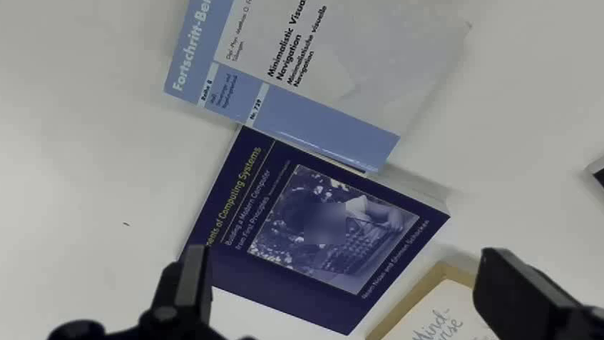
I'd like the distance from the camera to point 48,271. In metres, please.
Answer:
0.561 metres.
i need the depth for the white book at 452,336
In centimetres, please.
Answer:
59.1 centimetres.
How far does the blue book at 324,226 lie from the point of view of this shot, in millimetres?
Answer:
515 millimetres.
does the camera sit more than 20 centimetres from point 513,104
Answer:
Yes.
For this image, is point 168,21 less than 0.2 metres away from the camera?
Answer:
No.
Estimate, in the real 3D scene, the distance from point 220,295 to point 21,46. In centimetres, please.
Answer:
33.7 centimetres.
